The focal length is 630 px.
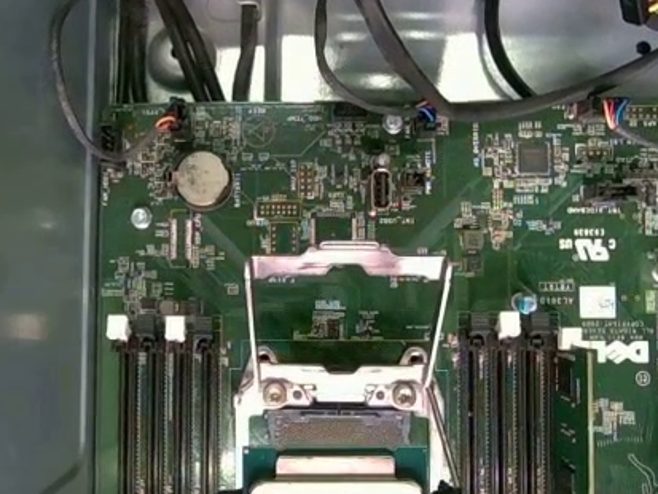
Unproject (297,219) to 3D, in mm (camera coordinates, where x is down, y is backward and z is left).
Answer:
(-10, -235, 12)

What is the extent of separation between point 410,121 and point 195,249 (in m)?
0.093

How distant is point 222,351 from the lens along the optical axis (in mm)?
232

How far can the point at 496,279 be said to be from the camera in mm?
236

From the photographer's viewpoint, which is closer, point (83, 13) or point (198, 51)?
point (83, 13)

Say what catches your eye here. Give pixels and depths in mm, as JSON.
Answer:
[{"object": "cpu cover", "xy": [322, 260], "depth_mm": 187}]

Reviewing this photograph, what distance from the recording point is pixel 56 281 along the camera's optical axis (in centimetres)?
20.2

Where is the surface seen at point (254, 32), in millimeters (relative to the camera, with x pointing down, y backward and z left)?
(-87, -253, 30)

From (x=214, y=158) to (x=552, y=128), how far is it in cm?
12.6

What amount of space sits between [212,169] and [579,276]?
0.140m

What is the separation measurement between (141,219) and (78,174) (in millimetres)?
28

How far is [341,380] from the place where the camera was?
0.734ft

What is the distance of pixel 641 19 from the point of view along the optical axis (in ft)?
0.693

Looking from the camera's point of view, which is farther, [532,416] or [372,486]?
[532,416]

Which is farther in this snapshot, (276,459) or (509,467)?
(509,467)

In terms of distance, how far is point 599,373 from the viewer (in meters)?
0.235

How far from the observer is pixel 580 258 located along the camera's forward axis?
0.237m

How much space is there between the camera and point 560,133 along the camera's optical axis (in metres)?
0.240
